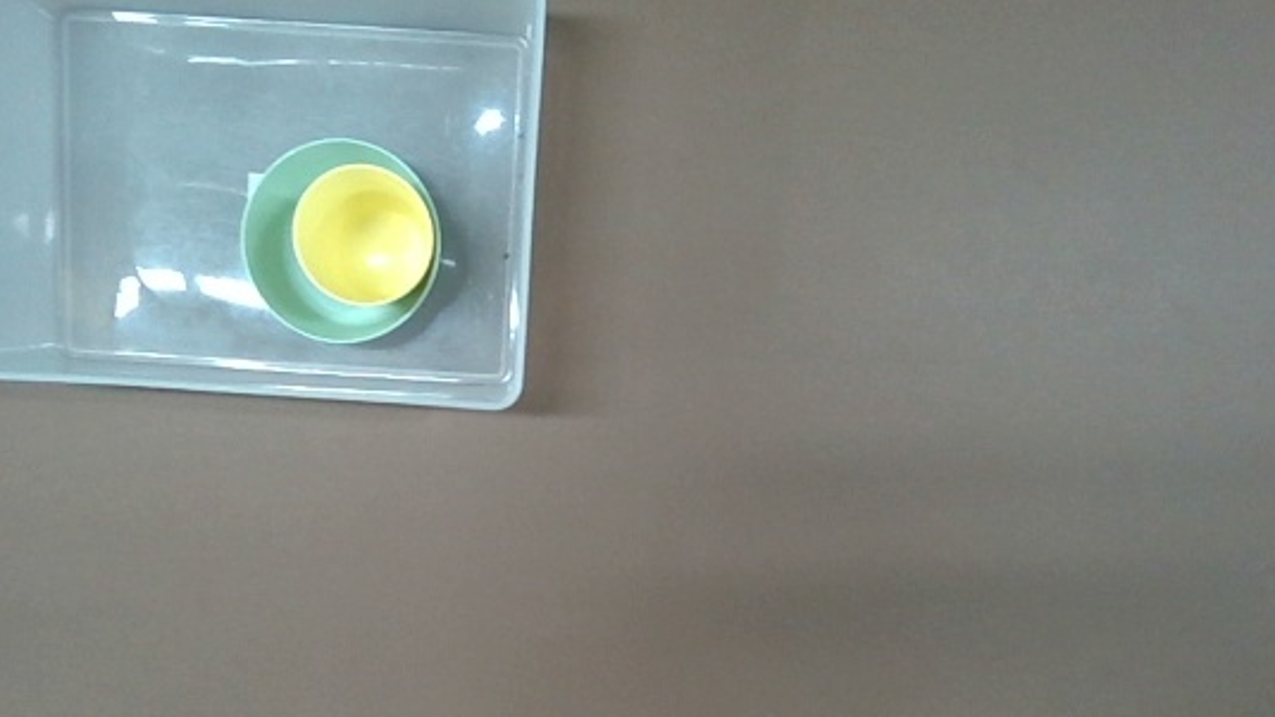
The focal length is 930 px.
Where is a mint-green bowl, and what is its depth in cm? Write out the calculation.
Location: (277, 275)
Edge pixels: (343, 139), (343, 344)
Apparent size = 344 - 139 = 205 px
Actual size ≈ 12.2 cm
Depth = focal length · actual size / apparent size = 930 · 12.2 / 205 = 55.3 cm
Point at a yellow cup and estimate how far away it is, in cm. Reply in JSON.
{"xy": [365, 237], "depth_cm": 57.0}
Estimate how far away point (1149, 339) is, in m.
0.603
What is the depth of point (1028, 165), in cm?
58.7
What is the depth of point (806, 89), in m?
0.580
